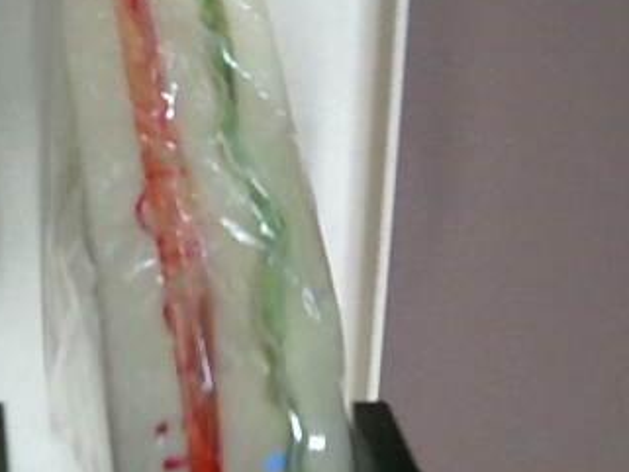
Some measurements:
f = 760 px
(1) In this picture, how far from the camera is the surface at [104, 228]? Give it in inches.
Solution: Close to 5.4 inches.
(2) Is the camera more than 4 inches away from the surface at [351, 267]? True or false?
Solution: True
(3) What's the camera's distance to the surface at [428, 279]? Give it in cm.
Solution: Maybe 24.3 centimeters.
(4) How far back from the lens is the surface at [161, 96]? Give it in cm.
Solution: 15.1 centimeters or so.
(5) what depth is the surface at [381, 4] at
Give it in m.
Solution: Around 0.207 meters.
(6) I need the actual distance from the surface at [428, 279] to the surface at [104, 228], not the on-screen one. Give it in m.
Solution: Roughly 0.130 meters.
